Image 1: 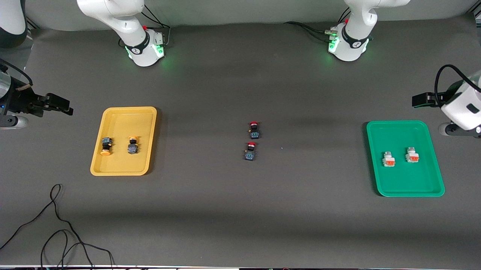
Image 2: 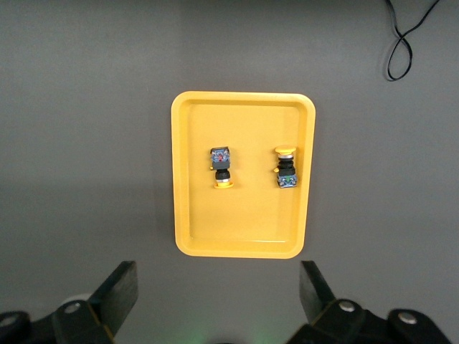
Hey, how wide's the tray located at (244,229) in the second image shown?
26.4cm
